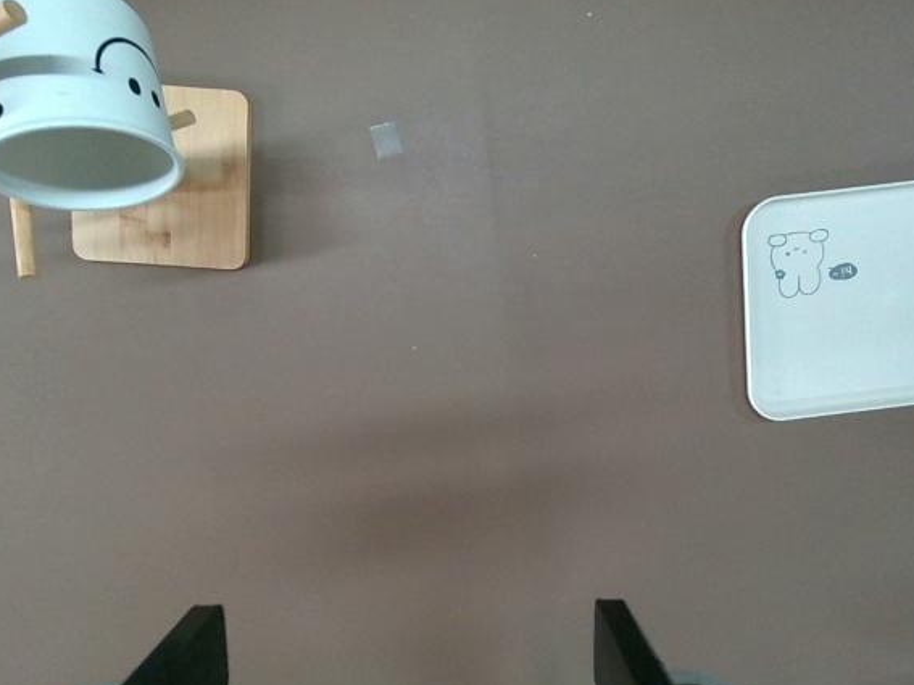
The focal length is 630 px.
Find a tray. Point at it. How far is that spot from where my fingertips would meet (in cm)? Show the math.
Where the fingertips would meet: at (414, 615), depth: about 16.4 cm
Tray: at (851, 271), depth: about 60.6 cm
Ahead = object depth - fingertip depth = 60.6 - 16.4 = 44.2 cm
Right of the fingertips: about 40.1 cm
Down from the fingertips: about -16.8 cm
Total distance = sqrt(ahead^2 + right^2 + down^2) = sqrt(44.2^2 + 40.1^2 + (-16.8)^2) = 62.0 cm
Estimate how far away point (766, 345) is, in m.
0.616
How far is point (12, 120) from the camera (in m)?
0.290
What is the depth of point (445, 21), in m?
0.562
